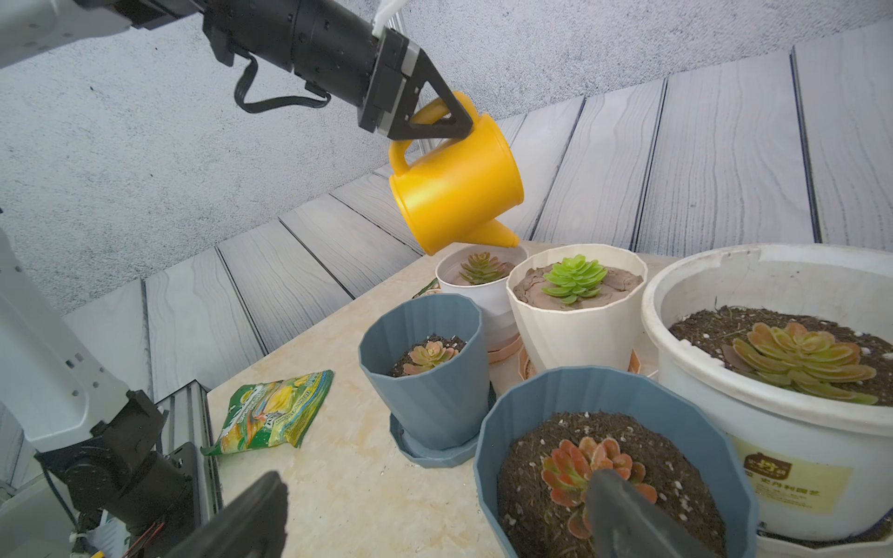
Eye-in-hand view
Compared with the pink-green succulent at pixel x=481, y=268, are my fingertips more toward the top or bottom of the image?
The fingertips are nearer the bottom of the image than the pink-green succulent at pixel x=481, y=268.
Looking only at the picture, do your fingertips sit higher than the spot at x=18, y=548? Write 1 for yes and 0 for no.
1.
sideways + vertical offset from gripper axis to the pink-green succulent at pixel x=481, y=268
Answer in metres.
The sideways and vertical offset from the gripper's axis to the pink-green succulent at pixel x=481, y=268 is 0.052 m to the right and 0.068 m down.
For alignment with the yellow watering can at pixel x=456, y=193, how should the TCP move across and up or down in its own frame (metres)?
The alignment correction needed for the yellow watering can at pixel x=456, y=193 in the tool frame is 0.013 m to the right and 0.035 m up.
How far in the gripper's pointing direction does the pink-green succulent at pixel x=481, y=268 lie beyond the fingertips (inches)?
The forward offset of the pink-green succulent at pixel x=481, y=268 from the gripper's fingertips along the gripper's axis is 13.1 in.
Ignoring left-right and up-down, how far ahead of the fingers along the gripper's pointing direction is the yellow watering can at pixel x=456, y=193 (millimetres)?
Projected onto the approach axis, the distance from the fingertips to the yellow watering can at pixel x=456, y=193 comes to 257 mm.
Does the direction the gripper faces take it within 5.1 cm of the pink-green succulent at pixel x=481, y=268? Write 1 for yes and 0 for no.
0
